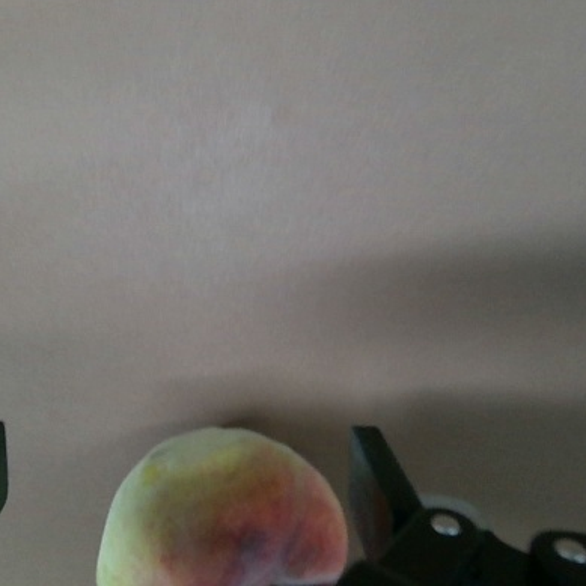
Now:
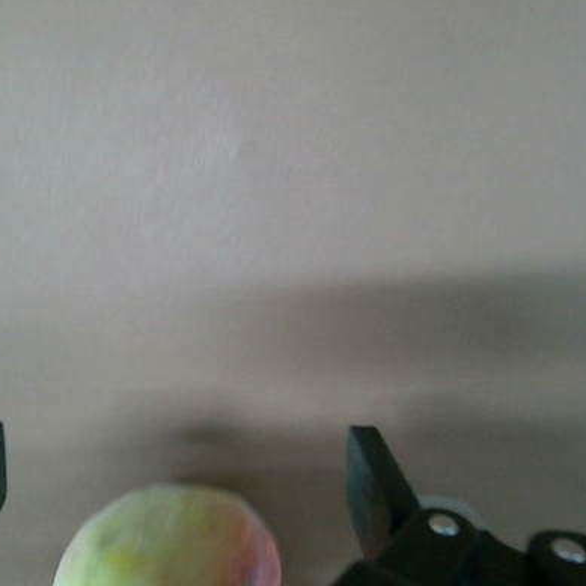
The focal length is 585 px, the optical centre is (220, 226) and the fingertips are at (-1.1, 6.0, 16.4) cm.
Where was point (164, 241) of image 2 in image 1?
[208, 214]
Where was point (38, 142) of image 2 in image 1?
[79, 129]
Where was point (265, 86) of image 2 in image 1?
[294, 48]
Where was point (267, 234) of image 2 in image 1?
[307, 197]
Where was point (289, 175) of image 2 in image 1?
[325, 136]
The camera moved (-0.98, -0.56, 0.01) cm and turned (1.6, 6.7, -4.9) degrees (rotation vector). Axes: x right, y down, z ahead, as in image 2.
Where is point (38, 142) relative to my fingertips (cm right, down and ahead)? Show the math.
Match in image 1: (79, 129)
Lens distortion: small
Without the rotation = (79, 129) rotated by (-1.6, -6.7, 4.9) degrees = (14, 128)
Parallax in x = 14 − 38 = -24 px
Pixels from centre = 14 − 220 = -206 px
Depth = (focal length × move right − pixels from centre × move ahead) ÷ parallax = (585 × (-0.98) − (-206) × 0.01) ÷ (-24) = (-573.3 − (-2.06)) ÷ (-24) = -571.24 ÷ (-24) = 23.8 cm
Right of the camera = (x − centre x) × depth ÷ focal length = (38 − 220) × 23.8 ÷ 585 = -7.4 cm
Down from the camera = (y − centre y) × depth ÷ focal length = (142 − 226) × 23.8 ÷ 585 = -3.4 cm
From the fingertips = (right, down, depth) − fingertips = (-7.4, -3.4, 23.8) − (-1.1, 6.0, 16.4) = (-6.3, -9.4, 7.4) cm
Between the fingers? no
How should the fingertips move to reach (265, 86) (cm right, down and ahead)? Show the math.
Match in image 1: (294, 48)
Lens distortion: small
Without the rotation = (294, 48) rotated by (-1.6, -6.7, 4.9) degrees = (239, 71)
Parallax in x = 239 − 265 = -26 px
Pixels from centre = 239 − 220 = 19 px
Depth = (focal length × move right − pixels from centre × move ahead) ÷ parallax = (585 × (-0.98) − 19 × 0.01) ÷ (-26) = (-573.3 − 0.19) ÷ (-26) = -573.49 ÷ (-26) = 22.1 cm
Right of the camera = (x − centre x) × depth ÷ focal length = (265 − 220) × 22.1 ÷ 585 = 1.7 cm
Down from the camera = (y − centre y) × depth ÷ focal length = (86 − 226) × 22.1 ÷ 585 = -5.3 cm
From the fingertips = (right, down, depth) − fingertips = (1.7, -5.3, 22.1) − (-1.1, 6.0, 16.4) = (2.8, -11.3, 5.7) cm
Between the fingers? no
